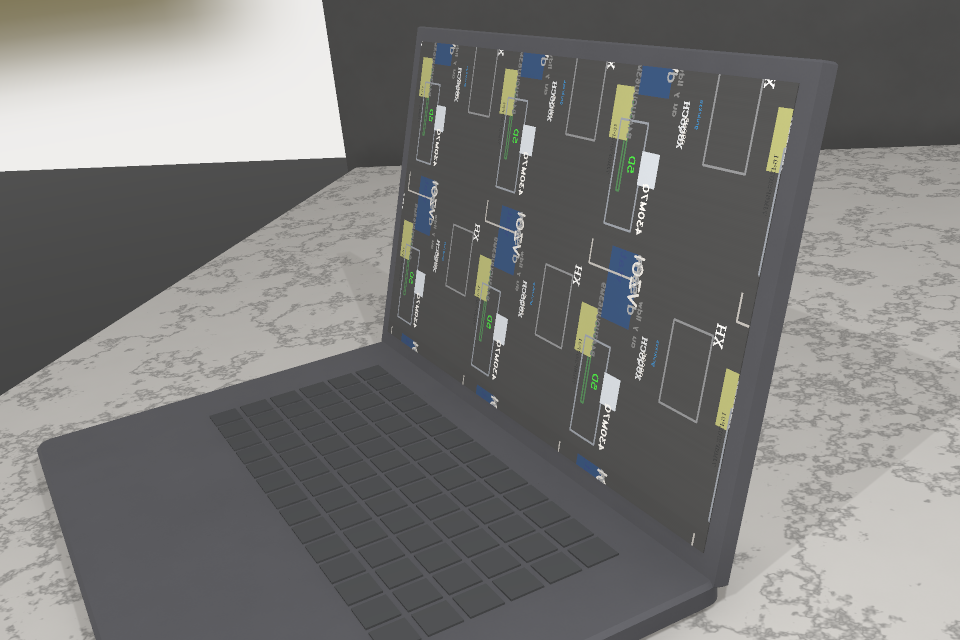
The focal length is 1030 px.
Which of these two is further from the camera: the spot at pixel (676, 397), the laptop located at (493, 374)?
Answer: The laptop located at (493, 374) is farther.
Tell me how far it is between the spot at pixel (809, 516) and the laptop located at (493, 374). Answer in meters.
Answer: Around 0.184 metres, point to point.
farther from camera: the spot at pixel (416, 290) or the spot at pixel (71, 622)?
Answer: The more distant is the spot at pixel (416, 290).
